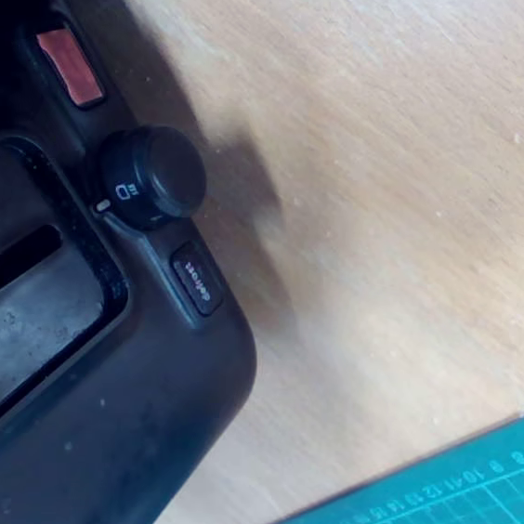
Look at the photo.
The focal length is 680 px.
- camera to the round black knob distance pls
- about 10.2 inches
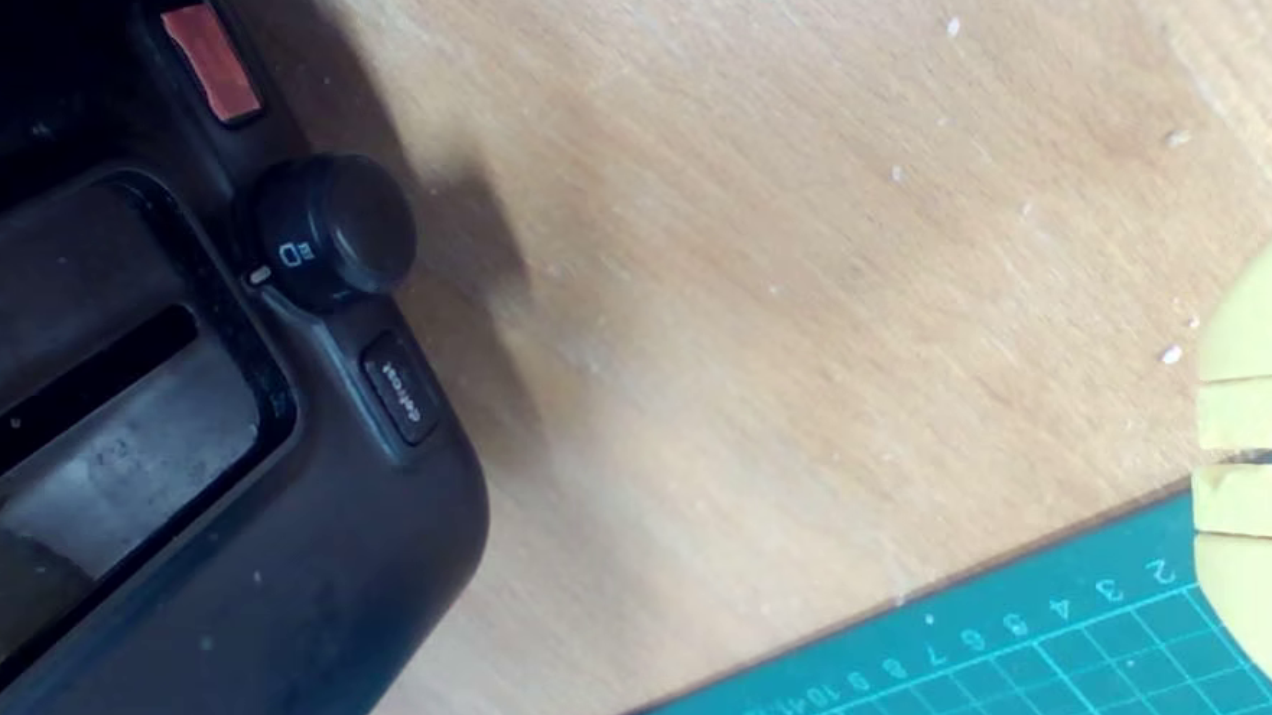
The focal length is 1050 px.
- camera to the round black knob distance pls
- about 10.3 inches
